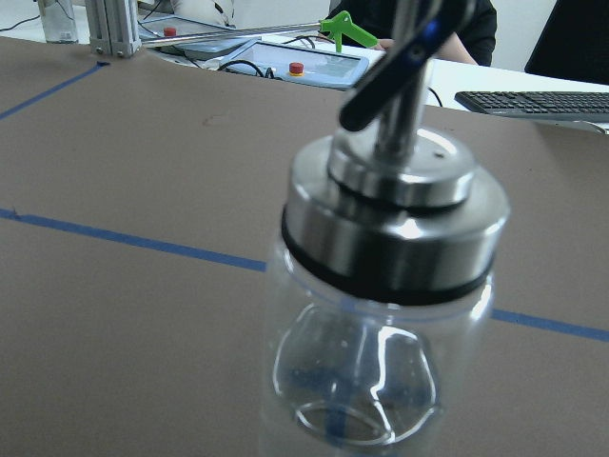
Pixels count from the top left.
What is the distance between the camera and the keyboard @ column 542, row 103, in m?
0.952 meters
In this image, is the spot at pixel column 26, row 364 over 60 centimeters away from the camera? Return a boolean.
false
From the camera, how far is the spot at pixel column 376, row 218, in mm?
89 millimeters
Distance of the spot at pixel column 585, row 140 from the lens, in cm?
58.2 centimeters
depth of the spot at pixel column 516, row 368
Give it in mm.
270 millimeters
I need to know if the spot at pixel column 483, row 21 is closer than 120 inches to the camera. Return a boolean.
true
